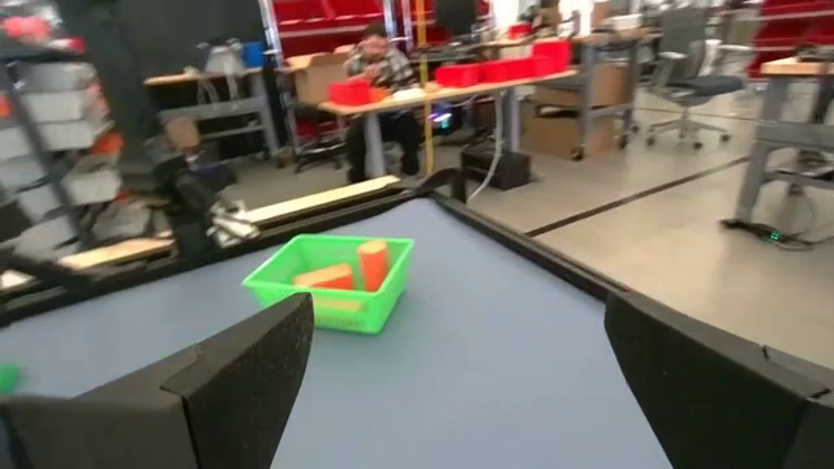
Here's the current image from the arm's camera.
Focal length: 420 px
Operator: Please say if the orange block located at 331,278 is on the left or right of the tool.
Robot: Left, no doubt.
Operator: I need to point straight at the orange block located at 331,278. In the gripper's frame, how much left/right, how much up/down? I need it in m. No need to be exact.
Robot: The gripper should go 0.11 meters left and 0.15 meters down.
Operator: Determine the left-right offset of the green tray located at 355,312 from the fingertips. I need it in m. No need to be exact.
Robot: 0.07 meters left or so.
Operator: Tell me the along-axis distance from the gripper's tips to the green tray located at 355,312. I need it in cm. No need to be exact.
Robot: Roughly 25 centimeters.
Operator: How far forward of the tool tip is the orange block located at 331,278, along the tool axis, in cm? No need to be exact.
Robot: The orange block located at 331,278: 32 centimeters.
